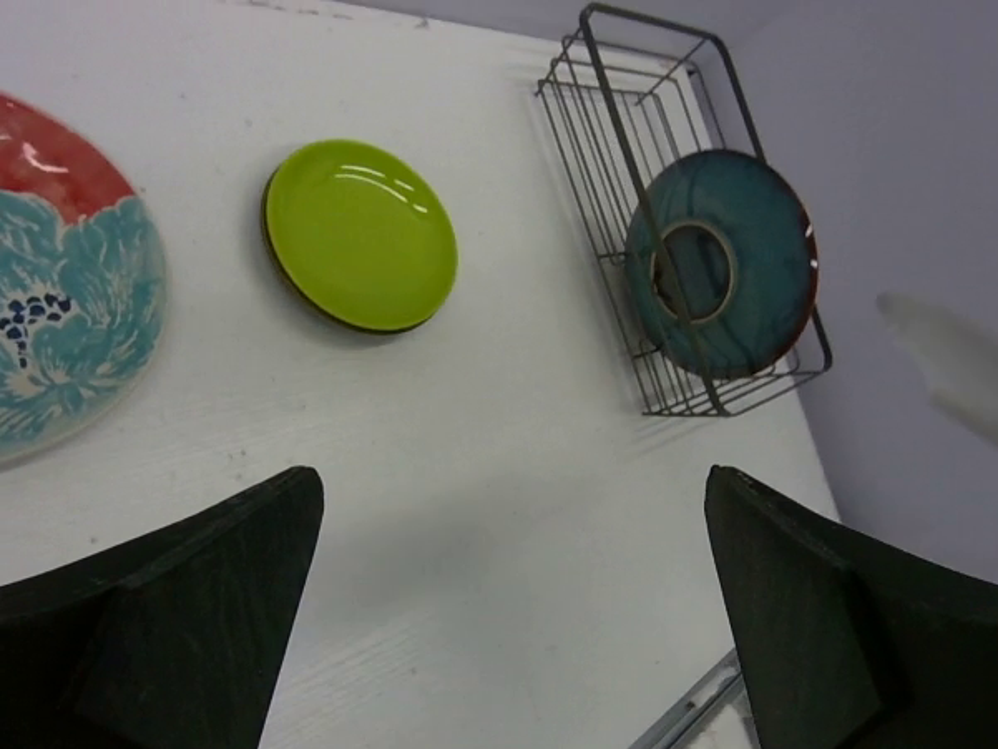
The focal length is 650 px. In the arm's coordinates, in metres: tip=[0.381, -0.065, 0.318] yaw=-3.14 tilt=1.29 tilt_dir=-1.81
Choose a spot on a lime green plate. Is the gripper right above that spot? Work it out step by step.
Lime green plate: pixel (359, 233)
Spot straight below the gripper: (193, 567)
Error right in the picture ≈ 0.074 m
Error up in the picture ≈ 0.250 m
Picture right, in the arm's axes = (cos(yaw), sin(yaw)) = (cos(-3.14), sin(-3.14)) = (-1.000, -0.002)
Picture up, in the arm's axes = (-sin(yaw), cos(yaw)) = (0.002, -1.000)
Move = error right · picture right + error up · picture up = 0.074 · (-1.000, -0.002) + 0.250 · (0.002, -1.000) = (-0.073, -0.250) m
New position = tip + move = (0.381, -0.065) + (-0.073, -0.250) = (0.308, -0.315) m
Distance to move = √((-0.073)² + (-0.250)²) = 0.260 m
Lined up (within 0.02 m)? 0.260 ≥ 0.02, so no
